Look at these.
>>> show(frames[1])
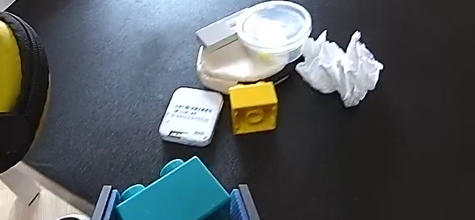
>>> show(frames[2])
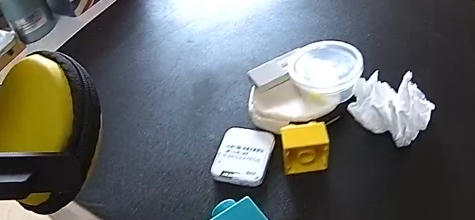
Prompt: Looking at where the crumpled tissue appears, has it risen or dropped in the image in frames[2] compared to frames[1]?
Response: dropped

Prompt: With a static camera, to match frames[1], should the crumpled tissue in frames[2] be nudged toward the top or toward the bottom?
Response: toward the top

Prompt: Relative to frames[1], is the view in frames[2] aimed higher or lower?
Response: higher

